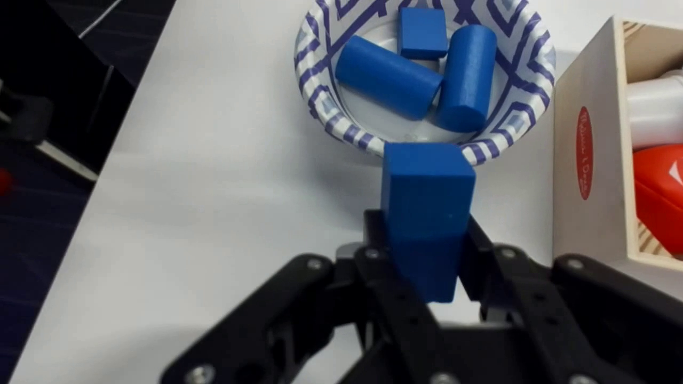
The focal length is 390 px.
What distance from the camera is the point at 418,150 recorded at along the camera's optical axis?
0.519 ft

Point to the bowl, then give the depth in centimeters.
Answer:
(334, 119), 21.2 centimeters

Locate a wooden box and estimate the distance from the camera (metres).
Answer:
(593, 224), 0.190 metres

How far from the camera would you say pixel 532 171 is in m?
0.245

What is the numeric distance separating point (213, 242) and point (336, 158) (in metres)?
0.090

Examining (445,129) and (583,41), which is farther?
(583,41)

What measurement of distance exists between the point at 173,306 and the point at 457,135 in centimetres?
19.7

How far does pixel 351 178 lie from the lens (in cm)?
24.3

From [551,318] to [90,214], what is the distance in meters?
0.245

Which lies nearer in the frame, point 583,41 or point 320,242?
point 320,242

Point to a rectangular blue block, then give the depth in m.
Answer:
(431, 202), 0.142 m

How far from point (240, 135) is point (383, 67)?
0.100m

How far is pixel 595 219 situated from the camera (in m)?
0.188

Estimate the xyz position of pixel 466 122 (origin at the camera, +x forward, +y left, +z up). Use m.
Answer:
(0.238, -0.074, 0.043)

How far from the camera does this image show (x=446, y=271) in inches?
6.06

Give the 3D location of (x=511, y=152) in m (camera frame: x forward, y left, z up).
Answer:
(0.250, -0.106, 0.026)

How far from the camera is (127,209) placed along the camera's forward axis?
23.4 centimetres

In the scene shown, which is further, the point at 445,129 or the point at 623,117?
the point at 445,129

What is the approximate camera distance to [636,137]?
0.723 ft

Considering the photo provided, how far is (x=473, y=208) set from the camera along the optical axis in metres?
0.236
